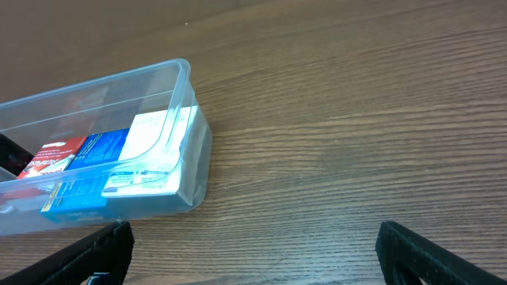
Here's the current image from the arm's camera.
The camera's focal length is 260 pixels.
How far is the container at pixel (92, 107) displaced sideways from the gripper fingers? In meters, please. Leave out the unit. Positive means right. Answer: -0.195
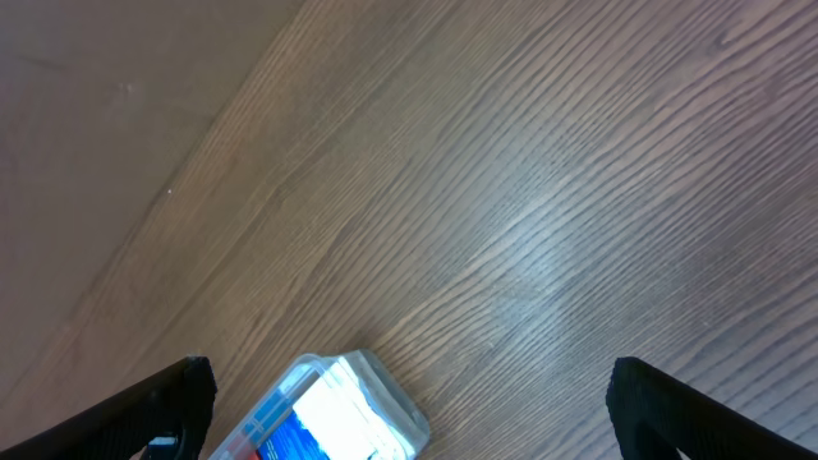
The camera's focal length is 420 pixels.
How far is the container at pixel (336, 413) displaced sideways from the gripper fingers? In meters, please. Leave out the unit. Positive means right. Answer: -0.067
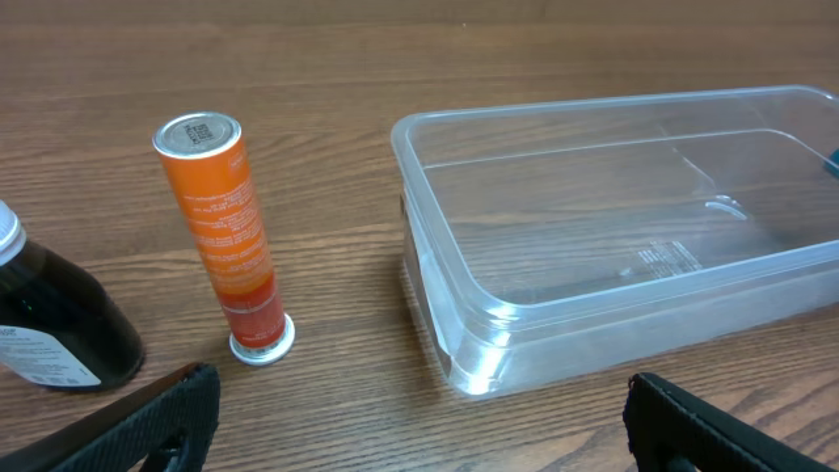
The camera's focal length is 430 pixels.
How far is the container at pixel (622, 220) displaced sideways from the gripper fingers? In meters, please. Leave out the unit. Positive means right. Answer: +0.158
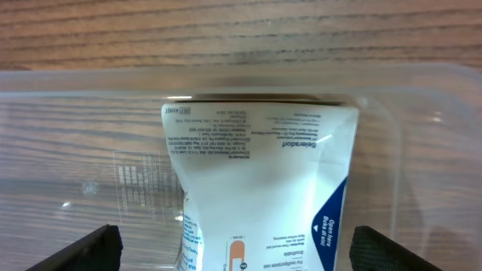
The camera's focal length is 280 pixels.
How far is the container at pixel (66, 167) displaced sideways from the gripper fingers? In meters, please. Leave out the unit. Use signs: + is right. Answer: -0.106
